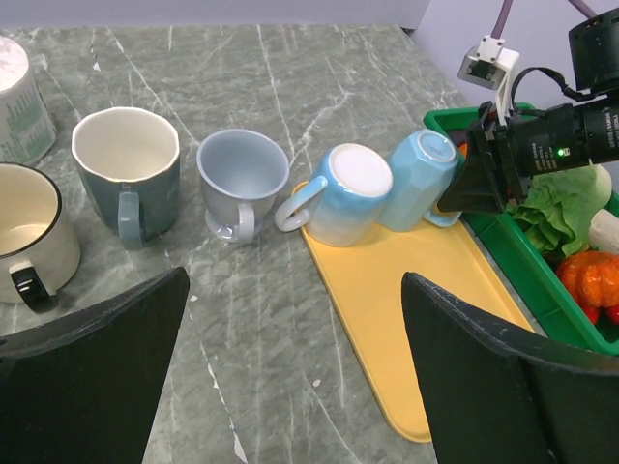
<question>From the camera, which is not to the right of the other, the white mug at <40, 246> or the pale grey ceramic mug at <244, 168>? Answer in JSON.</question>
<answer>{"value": "the white mug"}</answer>
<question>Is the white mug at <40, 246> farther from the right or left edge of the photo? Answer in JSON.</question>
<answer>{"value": "right"}</answer>
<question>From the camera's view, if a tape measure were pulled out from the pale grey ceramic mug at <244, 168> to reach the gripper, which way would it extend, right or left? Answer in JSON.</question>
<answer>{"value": "right"}</answer>
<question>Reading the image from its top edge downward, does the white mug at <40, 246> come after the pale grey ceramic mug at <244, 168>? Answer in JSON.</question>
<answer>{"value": "yes"}</answer>
